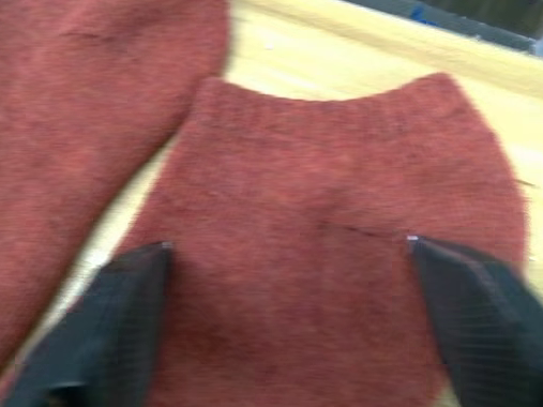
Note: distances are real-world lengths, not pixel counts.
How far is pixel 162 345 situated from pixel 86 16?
94 millimetres

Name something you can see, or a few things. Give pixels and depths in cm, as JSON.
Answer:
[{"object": "outermost rust-red ankle sock", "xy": [329, 274], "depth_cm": 10.0}]

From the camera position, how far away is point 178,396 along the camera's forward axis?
85 mm

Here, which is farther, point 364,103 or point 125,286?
point 364,103

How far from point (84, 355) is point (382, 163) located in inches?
3.29

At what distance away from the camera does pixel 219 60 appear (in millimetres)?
125

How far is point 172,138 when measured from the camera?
117mm

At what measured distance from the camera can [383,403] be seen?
3.46 inches

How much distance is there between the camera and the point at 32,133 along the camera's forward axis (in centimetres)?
10.6

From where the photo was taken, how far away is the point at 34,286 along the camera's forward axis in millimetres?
90

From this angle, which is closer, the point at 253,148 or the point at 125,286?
the point at 125,286

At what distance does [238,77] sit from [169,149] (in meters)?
0.03

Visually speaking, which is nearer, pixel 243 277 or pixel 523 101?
pixel 243 277

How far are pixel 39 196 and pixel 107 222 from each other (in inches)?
0.67

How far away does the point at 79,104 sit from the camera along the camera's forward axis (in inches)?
4.36

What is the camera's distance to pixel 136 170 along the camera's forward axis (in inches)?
4.40

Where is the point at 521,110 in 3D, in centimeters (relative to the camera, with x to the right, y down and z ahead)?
(7.7, -2.8, 13.1)

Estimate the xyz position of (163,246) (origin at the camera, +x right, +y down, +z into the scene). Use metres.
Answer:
(-0.023, 0.009, 0.087)
